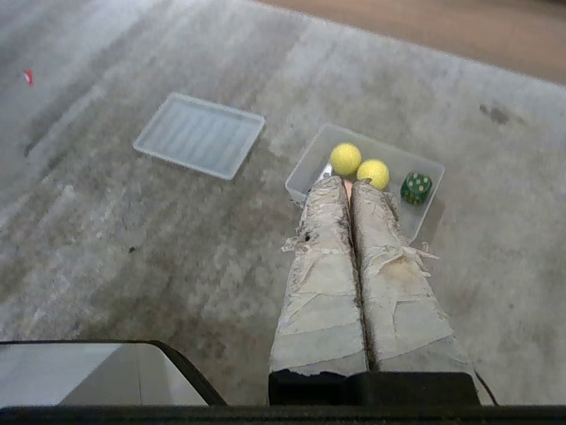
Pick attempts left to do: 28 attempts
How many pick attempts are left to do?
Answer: 28 attempts
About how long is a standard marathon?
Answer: A standard marathon is about 42.2 kilometres long.
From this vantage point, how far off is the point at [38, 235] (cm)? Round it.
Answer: 85 centimeters, roughly.
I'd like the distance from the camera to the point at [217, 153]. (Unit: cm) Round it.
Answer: Roughly 88 centimeters from the viewpoint.
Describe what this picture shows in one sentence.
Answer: A gripper with two worn, tape-wrapped fingers reaches over a clear plastic container holding small objects on a stained grey surface, with a translucent lid or tray lying nearby.
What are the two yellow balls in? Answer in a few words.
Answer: A clear plastic container
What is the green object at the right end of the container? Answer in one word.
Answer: Die
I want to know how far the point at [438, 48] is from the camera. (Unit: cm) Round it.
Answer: I'd say 97 centimeters.
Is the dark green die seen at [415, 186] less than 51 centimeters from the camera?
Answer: No.
